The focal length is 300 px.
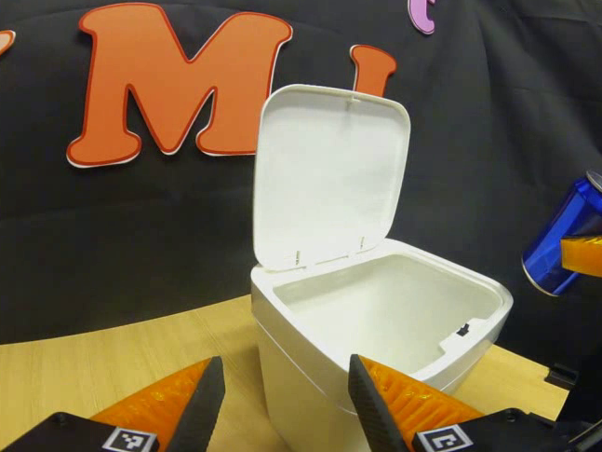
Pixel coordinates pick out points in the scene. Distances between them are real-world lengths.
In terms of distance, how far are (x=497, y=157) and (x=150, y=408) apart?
976 millimetres

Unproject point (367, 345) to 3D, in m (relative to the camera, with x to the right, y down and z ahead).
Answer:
(0.096, 0.191, 0.386)

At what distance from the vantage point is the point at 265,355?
264 millimetres

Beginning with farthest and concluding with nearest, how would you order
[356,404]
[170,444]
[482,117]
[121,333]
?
[482,117] → [121,333] → [356,404] → [170,444]

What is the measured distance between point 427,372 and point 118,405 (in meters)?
0.178

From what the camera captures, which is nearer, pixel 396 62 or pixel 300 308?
pixel 300 308

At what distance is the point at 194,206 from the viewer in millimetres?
479

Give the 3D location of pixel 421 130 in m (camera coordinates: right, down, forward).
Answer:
(0.354, -0.319, 0.784)

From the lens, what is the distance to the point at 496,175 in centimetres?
74.4

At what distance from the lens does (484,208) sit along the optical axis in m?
0.777

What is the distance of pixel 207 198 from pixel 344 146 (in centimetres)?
28.9

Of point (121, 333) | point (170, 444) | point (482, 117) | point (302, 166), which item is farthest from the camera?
point (482, 117)

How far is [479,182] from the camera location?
787 mm

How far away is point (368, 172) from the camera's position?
318 mm

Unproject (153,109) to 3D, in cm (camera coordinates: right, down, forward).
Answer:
(-21.3, -19.6, 36.7)

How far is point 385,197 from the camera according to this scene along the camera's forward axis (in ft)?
1.138

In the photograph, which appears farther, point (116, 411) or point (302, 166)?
point (302, 166)

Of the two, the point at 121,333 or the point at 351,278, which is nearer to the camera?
the point at 351,278

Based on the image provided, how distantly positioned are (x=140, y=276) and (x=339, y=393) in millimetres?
421

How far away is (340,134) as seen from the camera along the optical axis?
0.277 meters

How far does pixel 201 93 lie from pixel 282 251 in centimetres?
31.6

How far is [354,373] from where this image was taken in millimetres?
131

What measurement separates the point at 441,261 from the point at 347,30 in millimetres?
578
